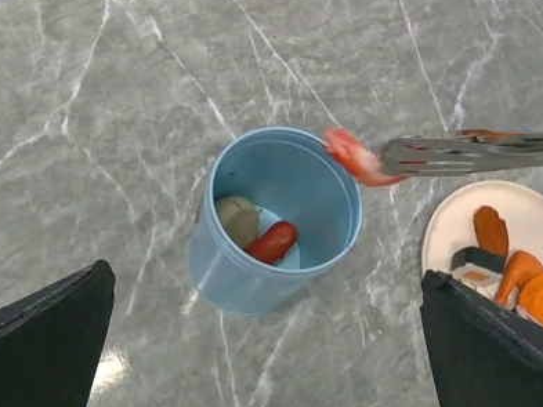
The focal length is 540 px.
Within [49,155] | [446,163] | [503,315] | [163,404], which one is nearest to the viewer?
[503,315]

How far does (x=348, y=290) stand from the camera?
0.513m

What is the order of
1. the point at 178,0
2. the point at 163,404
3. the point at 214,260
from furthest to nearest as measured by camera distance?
the point at 178,0 → the point at 163,404 → the point at 214,260

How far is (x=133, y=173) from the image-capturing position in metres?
0.505

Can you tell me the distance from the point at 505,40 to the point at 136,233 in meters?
0.521

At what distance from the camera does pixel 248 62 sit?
0.579 metres

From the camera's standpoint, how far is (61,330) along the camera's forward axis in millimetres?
117

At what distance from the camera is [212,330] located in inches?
18.50

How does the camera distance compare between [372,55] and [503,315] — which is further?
[372,55]

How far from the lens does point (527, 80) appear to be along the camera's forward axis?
0.669 m

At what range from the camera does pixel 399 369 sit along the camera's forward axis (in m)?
0.496

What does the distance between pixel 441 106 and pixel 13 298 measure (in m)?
0.482

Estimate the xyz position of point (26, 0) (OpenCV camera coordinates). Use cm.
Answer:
(-24.2, -20.1, 54.4)

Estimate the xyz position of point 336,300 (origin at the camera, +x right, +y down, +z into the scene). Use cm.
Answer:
(6.1, 9.1, 50.6)

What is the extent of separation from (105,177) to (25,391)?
0.413 m

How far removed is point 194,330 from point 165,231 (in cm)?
9.3

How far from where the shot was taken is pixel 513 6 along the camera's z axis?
0.713 metres

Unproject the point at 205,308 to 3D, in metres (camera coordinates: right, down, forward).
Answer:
(-0.058, 0.092, 0.475)

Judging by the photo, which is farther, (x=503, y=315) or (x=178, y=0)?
(x=178, y=0)

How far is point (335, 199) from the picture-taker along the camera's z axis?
394 mm

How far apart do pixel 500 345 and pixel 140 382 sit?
398 mm

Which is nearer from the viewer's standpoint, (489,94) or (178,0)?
(178,0)

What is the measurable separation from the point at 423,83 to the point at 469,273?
235mm
